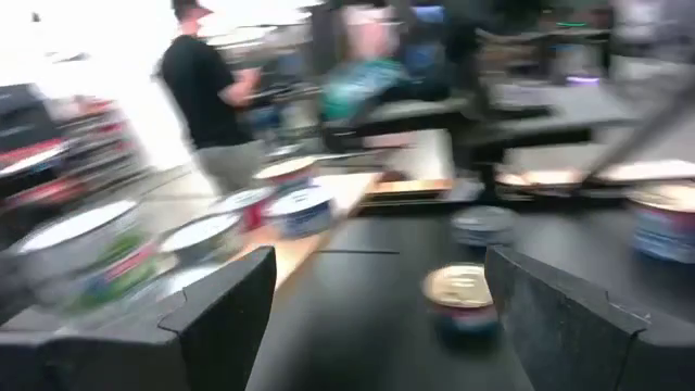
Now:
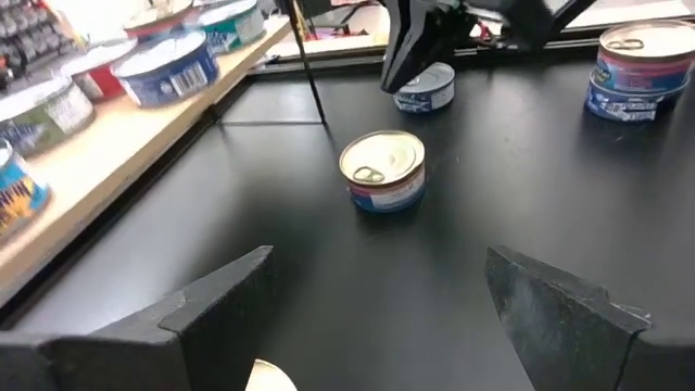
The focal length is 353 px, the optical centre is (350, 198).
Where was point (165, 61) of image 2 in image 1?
[305, 206]
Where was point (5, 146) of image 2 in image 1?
[212, 263]
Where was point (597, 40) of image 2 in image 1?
[632, 191]
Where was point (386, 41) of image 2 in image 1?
[445, 186]
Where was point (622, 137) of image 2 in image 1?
[673, 273]
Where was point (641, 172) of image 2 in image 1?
out of view
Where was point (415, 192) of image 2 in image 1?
[492, 317]
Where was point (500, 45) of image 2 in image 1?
[542, 193]
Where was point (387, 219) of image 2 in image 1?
[468, 340]
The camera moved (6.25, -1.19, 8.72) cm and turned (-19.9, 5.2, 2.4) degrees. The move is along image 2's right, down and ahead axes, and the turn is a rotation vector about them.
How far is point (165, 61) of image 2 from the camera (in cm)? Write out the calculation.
Match in image 1: (305, 206)
Lens distortion: small
With the camera's turn undone = (305, 206) rotated by (19.9, -5.2, -2.4) degrees = (266, 81)
Shift in x = 266 - 165 = 101 px
Pixels from centre = 266 - 350 = -84 px
Depth = (focal length · move right - pixels from centre · move ahead) / shift = (353 · 6.25 - (-84) · 8.72) / 101 = (2206.25 - (-732.48)) / 101 = 2938.73 / 101 = 29.1 cm
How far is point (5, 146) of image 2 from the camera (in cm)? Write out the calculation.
Match in image 1: (212, 263)
Lens distortion: small
With the camera's turn undone = (212, 263) rotated by (19.9, -5.2, -2.4) degrees = (175, 146)
Shift in x = 175 - 5 = 170 px
Pixels from centre = 175 - 350 = -175 px
Depth = (focal length · move right - pixels from centre · move ahead) / shift = (353 · 6.25 - (-175) · 8.72) / 170 = (2206.25 - (-1526)) / 170 = 3732.25 / 170 = 22.0 cm
